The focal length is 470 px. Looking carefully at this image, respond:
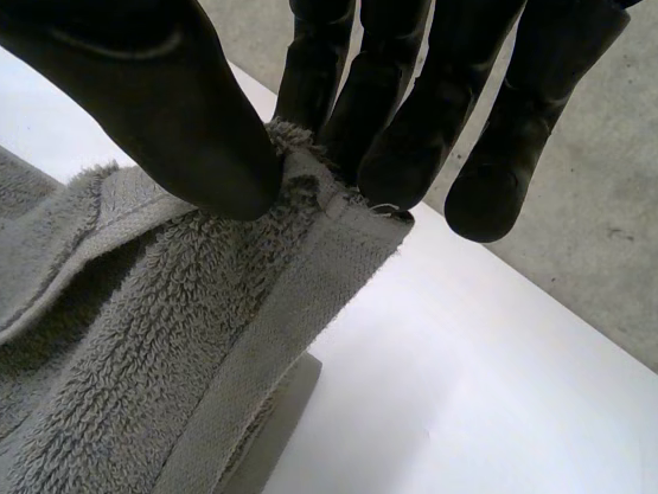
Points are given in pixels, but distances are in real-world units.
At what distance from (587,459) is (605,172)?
12.76 inches

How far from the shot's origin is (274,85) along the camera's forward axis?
727mm

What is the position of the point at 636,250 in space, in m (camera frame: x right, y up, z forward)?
(0.347, -0.004, 0.521)

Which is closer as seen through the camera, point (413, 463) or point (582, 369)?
point (413, 463)

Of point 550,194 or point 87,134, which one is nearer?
point 87,134

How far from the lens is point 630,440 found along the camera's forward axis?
38.6cm

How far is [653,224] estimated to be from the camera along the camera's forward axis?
19.92 inches

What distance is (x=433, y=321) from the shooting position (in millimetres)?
411

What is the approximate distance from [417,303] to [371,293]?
4.5 cm

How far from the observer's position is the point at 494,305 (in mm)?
485

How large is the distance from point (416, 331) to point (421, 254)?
0.147 metres

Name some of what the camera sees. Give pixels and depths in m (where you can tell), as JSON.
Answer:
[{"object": "table", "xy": [466, 415], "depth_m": 0.324}, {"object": "towel", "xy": [110, 355]}]

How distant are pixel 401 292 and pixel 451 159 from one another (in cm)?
25.0

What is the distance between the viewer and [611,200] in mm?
522

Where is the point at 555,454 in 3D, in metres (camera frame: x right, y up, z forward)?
(0.159, -0.146, 0.326)

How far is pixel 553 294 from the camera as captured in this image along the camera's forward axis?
1.895 feet

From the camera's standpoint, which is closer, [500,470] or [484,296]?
[500,470]

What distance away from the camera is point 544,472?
0.307m
